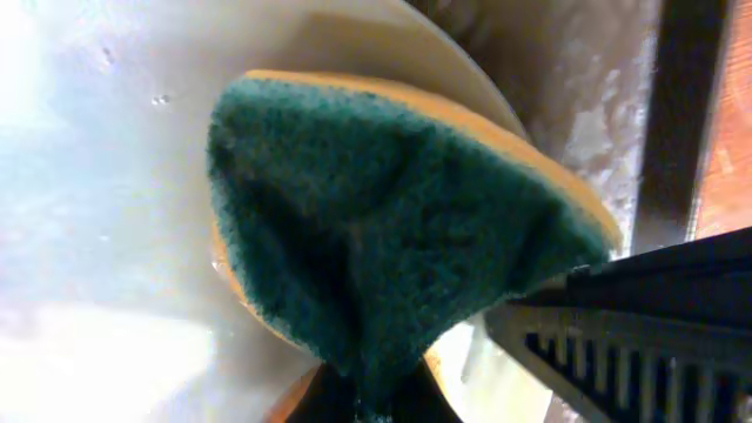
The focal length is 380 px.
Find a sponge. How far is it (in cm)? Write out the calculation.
Location: (401, 217)
Opposite edges: (297, 73), (467, 315)
Apparent size = sqrt((467 - 297)^2 + (315 - 73)^2) = 296 px
Actual size ≈ 6.1 cm
Depth = focal length * actual size / apparent size = 380 * 6.1 / 296 = 7.8 cm
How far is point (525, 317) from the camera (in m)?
0.106
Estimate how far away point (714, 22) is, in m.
0.136
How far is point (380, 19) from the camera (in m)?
0.087
